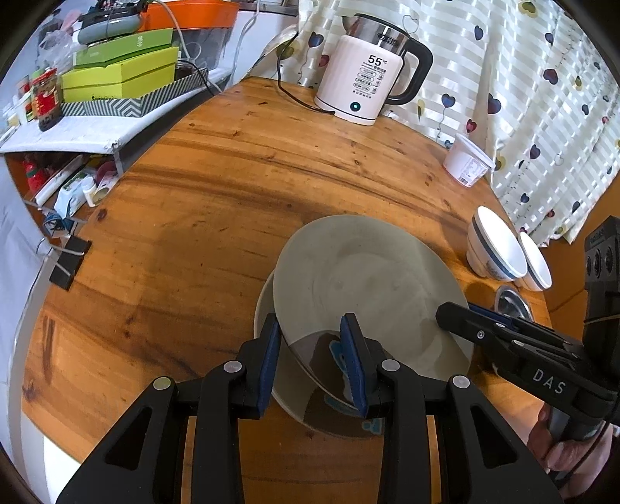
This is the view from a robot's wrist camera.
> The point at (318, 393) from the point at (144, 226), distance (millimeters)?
~188 mm
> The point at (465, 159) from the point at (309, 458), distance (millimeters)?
~551 mm
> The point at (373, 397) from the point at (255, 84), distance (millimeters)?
~598 mm
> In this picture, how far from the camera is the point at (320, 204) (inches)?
~9.7 in
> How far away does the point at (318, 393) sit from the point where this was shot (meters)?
~0.106 m
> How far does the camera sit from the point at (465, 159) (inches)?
~15.4 in
